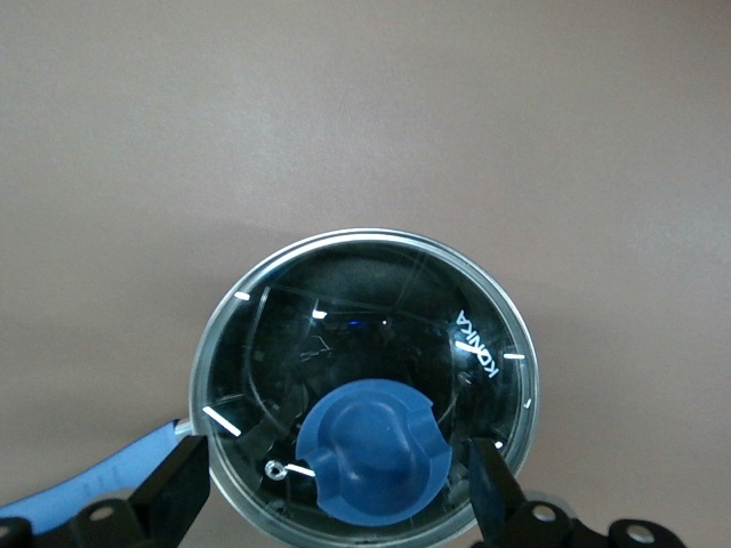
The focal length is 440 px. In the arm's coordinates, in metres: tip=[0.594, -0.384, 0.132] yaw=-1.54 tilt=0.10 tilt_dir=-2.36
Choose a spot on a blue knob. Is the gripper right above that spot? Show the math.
Blue knob: pixel (371, 451)
Going straight down, the gripper lands at: (341, 433)
Gap right in the image: about 0.012 m
Gap up in the image: about -0.007 m
Image right, in the arm's axes = (cos(yaw), sin(yaw)) = (cos(-1.54), sin(-1.54)) = (0.031, -1.000)
Image up, in the arm's axes = (-sin(yaw), cos(yaw)) = (1.000, 0.031)
Move = gap right * image right + gap up * image up = 0.012 * (0.031, -1.000) + (-0.007) * (1.000, 0.031) = (-0.007, -0.012) m
Target = tip + move = (0.594, -0.384) + (-0.007, -0.012) = (0.587, -0.396) m
Distance to move = sqrt((-0.007)^2 + (-0.012)^2) = 0.014 m
Lined up (within 0.02 m)? 0.014 < 0.02, so yes
